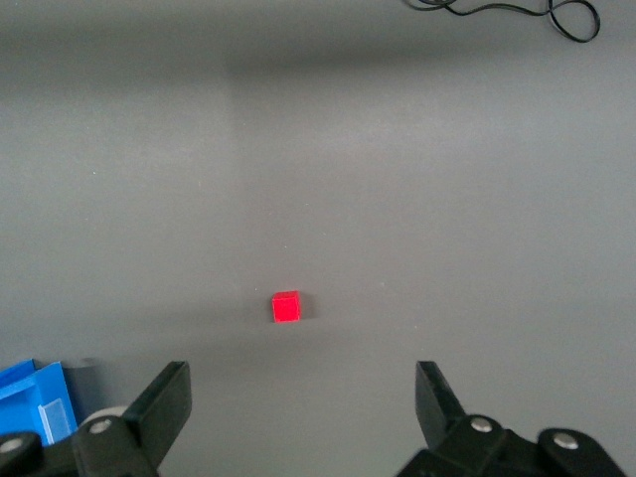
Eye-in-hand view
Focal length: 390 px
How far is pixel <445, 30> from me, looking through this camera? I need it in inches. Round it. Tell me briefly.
Somewhere near 21 inches.
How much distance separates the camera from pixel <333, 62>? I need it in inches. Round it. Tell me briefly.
Depth: 21 inches.
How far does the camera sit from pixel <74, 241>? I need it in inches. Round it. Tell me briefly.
I'd say 23 inches.
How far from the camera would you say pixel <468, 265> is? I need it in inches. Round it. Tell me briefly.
Pixel <468, 265> sits about 23 inches away.
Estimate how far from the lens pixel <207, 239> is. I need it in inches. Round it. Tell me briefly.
Around 23 inches.
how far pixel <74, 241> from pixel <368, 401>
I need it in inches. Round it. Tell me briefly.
Around 20 inches, point to point.
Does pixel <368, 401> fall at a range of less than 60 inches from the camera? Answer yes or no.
yes
